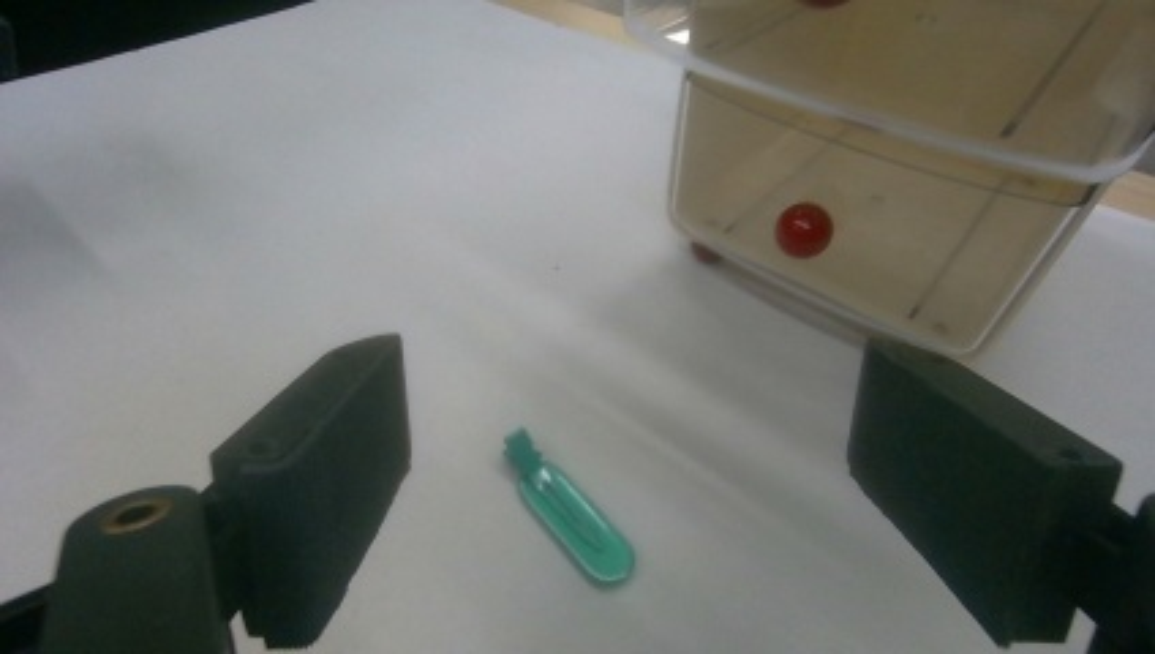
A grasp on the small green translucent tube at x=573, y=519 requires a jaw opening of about 1.5 centimetres.
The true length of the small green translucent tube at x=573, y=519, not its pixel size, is 5.5 centimetres.
